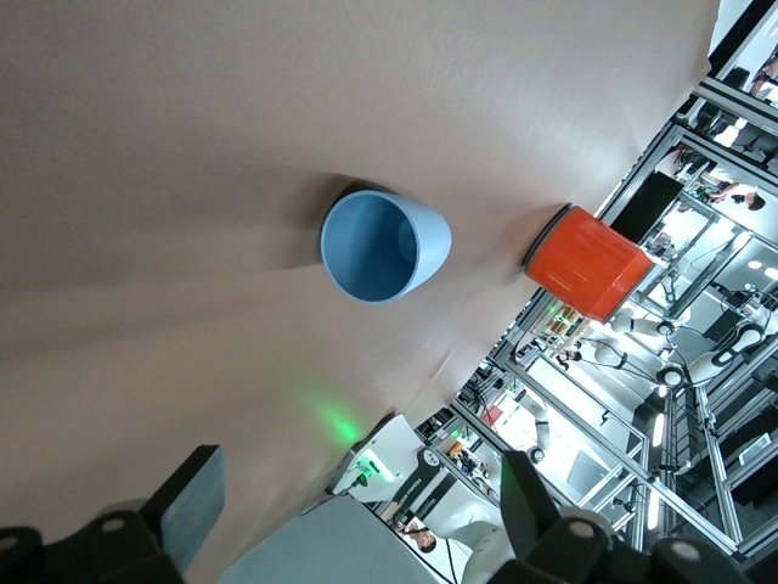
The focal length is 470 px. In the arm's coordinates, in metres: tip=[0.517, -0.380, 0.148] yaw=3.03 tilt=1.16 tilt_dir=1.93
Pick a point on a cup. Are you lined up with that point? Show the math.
Cup: pixel (383, 246)
Where the gripper would land if lowered straight down: (128, 232)
Offset right in the picture ≈ 0.153 m
Offset up in the picture ≈ -0.151 m
Picture right, in the arm's axes = (cos(yaw), sin(yaw)) = (cos(3.03), sin(3.03)) = (-0.994, 0.111)
Picture up, in the arm's axes = (-sin(yaw), cos(yaw)) = (-0.111, -0.994)
Move = offset right × picture right + offset up × picture up = 0.153 × (-0.994, 0.111) + (-0.151) × (-0.111, -0.994) = (-0.135, 0.167) m
New position = tip + move = (0.517, -0.380) + (-0.135, 0.167) = (0.382, -0.213) m
Length of the move = √((-0.135)² + 0.167²) = 0.215 m
Lined up (within 0.02 m)? 0.215 ≥ 0.02, so no
